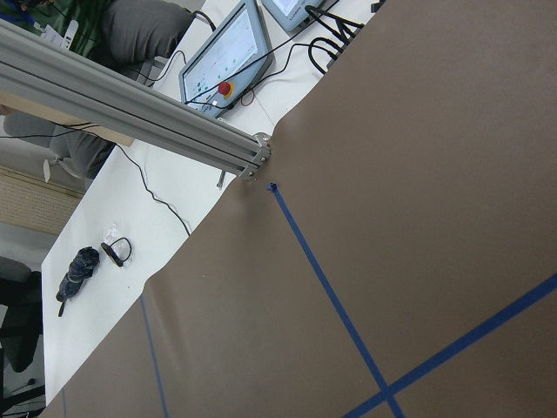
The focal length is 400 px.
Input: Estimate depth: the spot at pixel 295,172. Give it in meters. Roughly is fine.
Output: It's 0.60 m away.
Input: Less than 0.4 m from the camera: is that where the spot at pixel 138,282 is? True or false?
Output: false
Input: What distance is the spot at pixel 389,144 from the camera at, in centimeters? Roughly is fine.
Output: Around 50 cm.
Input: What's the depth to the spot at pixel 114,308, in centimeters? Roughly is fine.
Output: That's 112 cm.
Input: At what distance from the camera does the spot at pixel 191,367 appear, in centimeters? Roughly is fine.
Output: It's about 67 cm away.
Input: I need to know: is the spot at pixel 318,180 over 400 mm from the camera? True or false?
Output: true
